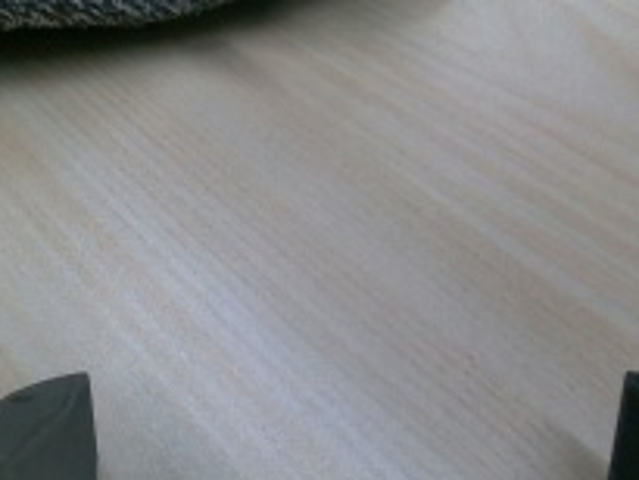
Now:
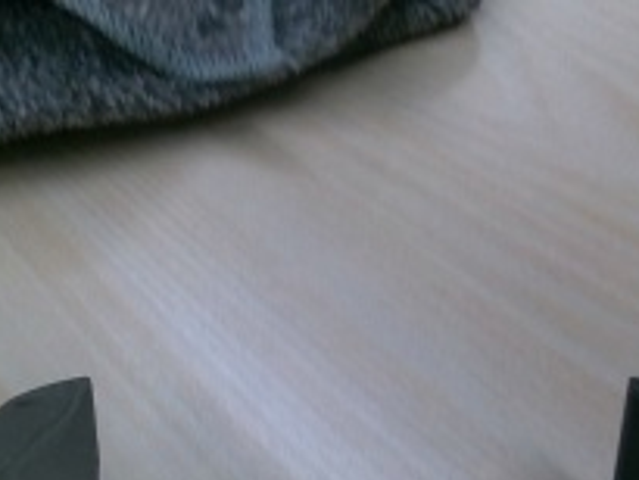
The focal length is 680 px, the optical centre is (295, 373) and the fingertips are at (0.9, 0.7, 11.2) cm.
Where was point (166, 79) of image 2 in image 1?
out of view
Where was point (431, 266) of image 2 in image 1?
[405, 184]
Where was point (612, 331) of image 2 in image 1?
[584, 251]
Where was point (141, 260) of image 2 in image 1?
[104, 166]
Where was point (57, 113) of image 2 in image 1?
[19, 8]
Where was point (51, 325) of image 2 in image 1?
[7, 228]
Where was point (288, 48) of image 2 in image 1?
out of view
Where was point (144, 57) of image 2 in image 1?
out of view
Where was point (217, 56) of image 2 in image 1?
out of view
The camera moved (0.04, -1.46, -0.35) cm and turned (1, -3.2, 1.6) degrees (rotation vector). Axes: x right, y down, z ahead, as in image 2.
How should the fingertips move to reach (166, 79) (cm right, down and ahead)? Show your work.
Same point in image 1: out of view, so can't triangulate
Estimated depth ≈ 15.3 cm
Right of the camera = (x - centre x) * depth / focal length = (166 - 295) * 15.3 / 680 = -2.9 cm
Down from the camera = (y - centre y) * depth / focal length = (79 - 373) * 15.3 / 680 = -6.6 cm
Offset = (right, down, depth) - fingertips = (-2.9, -6.6, 15.3) - (0.9, 0.7, 11.2) = (-3.8, -7.3, 4.1) cm
Between the fingers? no
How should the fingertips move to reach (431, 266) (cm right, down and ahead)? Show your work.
Same point in image 1: (405, 184)
Lens distortion: small
Corrected for the turn = (405, 184) rotated by (-1, 3.2, -1.6) degrees = (439, 191)
Disparity in y = 191 - 266 = -75 px
Pixels from centre = 191 - 373 = -182 px
Depth = (focal length * move down - pixels from centre * move ahead) / disparity = (680 * (-1.46) - (-182) * (-0.35)) / (-75) = (-992.8 - 63.7) / (-75) = -1056.5 / (-75) = 14.1 cm
Right of the camera = (x - centre x) * depth / focal length = (431 - 295) * 14.1 / 680 = 2.8 cm
Down from the camera = (y - centre y) * depth / focal length = (266 - 373) * 14.1 / 680 = -2.2 cm
Offset = (right, down, depth) - fingertips = (2.8, -2.2, 14.1) - (0.9, 0.7, 11.2) = (1.9, -2.9, 2.9) cm
Between the fingers? no
